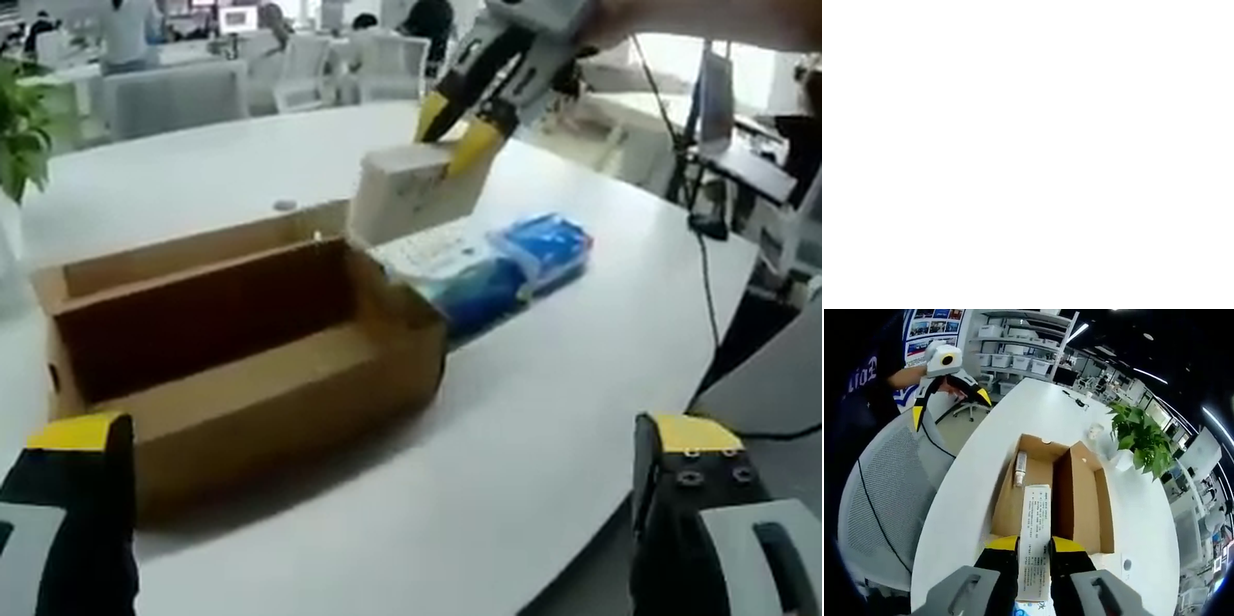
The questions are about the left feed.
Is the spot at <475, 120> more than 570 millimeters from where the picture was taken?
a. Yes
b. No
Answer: b
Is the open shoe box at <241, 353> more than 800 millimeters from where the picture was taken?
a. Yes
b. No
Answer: b
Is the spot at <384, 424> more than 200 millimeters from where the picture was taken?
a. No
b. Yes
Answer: b
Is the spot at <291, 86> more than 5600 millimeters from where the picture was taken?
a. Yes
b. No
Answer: b
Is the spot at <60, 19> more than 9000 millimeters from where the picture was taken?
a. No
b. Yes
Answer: a
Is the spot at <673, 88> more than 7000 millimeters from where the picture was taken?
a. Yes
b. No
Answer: b
